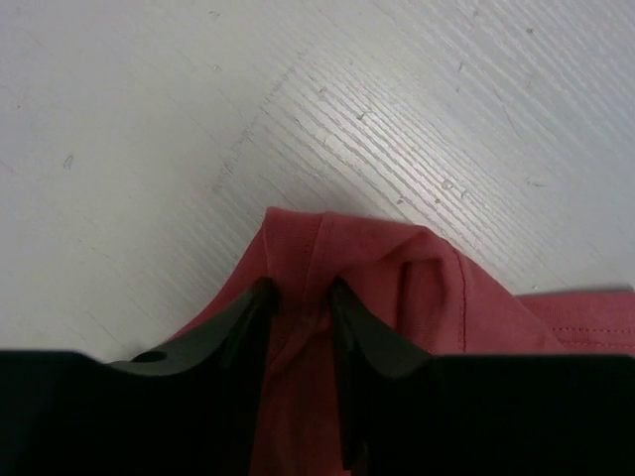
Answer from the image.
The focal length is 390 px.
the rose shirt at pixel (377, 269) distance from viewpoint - 13.7 cm
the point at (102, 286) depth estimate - 16.2 cm
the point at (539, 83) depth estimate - 13.9 cm
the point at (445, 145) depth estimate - 14.4 cm
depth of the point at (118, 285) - 16.1 cm
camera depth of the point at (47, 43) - 15.2 cm
